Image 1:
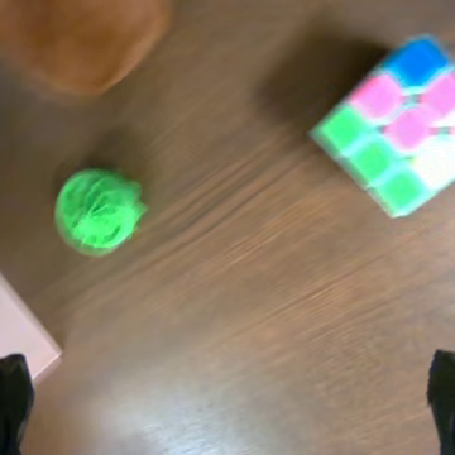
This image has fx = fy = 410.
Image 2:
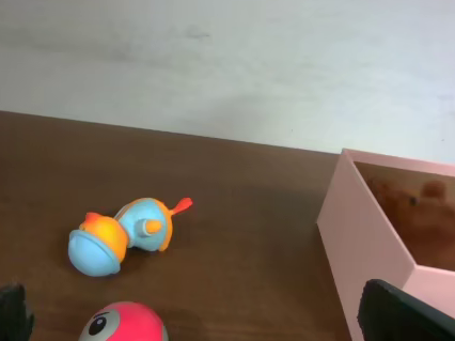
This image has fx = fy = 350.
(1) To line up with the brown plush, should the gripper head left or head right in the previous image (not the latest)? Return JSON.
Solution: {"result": "left"}
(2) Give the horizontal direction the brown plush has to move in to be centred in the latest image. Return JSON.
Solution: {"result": "left"}
